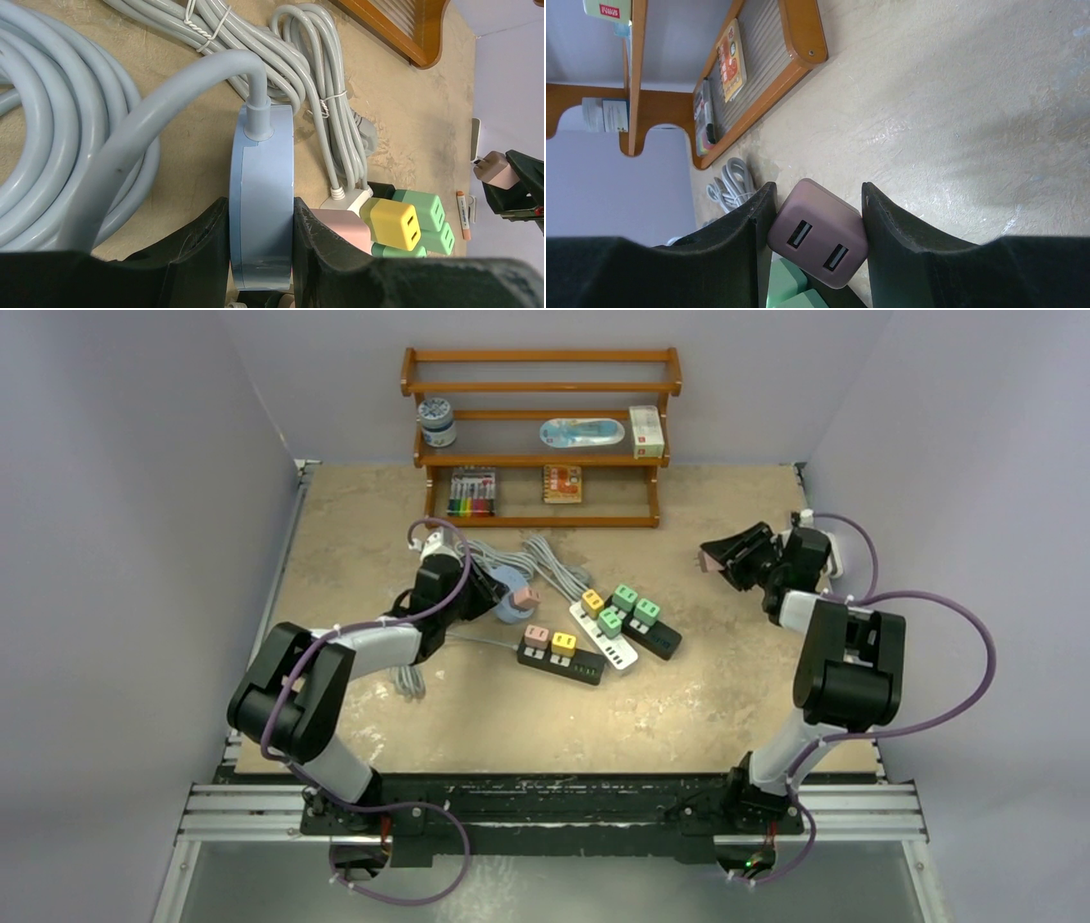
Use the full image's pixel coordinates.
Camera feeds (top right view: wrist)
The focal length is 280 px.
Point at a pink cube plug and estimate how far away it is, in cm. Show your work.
Location: (819, 241)
Opposite edges: (781, 207), (863, 262)
Size in pixels = √((863 - 781)² + (262 - 207)²) = 99 px
Actual size ≈ 4.1 cm
Depth = focal length · actual size / size in pixels = 280 · 4.1 / 99 = 11.6 cm
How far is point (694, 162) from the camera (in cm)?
63.3
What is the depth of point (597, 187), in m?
0.790
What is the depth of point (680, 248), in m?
0.065
